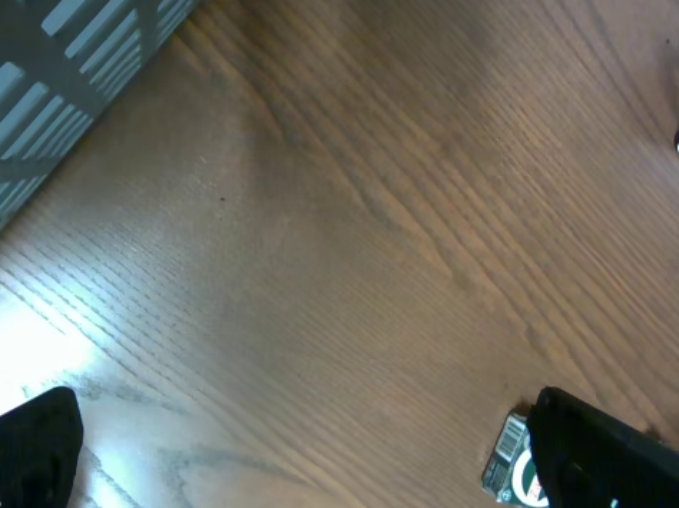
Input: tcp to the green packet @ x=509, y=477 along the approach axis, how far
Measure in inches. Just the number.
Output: 6.8
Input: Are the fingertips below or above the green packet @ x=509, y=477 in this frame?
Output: above
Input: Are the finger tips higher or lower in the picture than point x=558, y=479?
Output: higher
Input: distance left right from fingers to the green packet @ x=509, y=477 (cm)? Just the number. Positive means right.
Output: 16.1
